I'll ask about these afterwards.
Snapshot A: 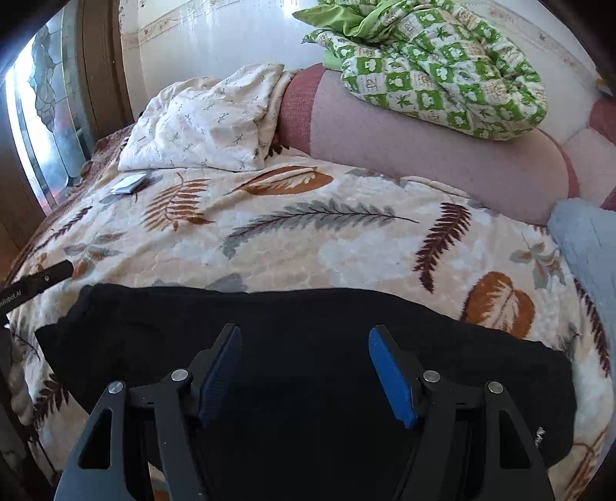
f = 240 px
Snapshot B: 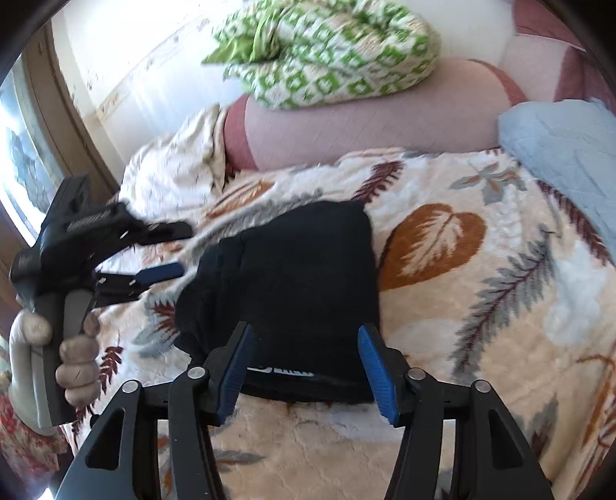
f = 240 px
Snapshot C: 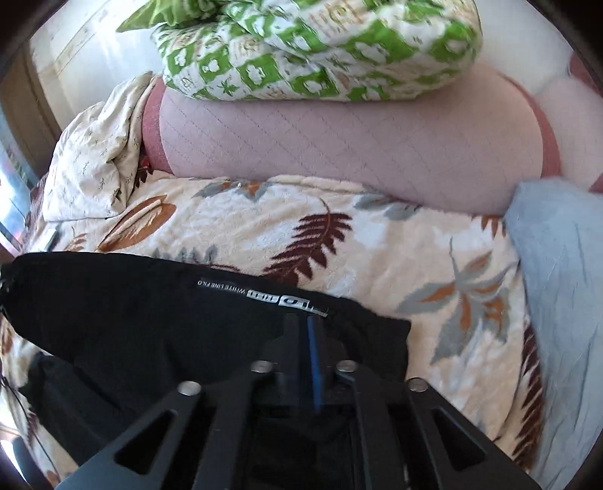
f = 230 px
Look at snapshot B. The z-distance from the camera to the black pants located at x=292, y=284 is 185 millimetres.
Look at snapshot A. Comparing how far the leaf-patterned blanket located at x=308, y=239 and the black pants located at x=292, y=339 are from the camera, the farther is the leaf-patterned blanket.
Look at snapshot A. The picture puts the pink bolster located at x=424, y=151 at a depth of 371 millimetres.
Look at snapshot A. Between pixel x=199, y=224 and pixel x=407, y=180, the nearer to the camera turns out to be pixel x=199, y=224.
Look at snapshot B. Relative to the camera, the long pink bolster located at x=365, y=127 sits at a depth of 415 millimetres.
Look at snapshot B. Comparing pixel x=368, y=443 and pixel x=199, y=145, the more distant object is pixel x=199, y=145.
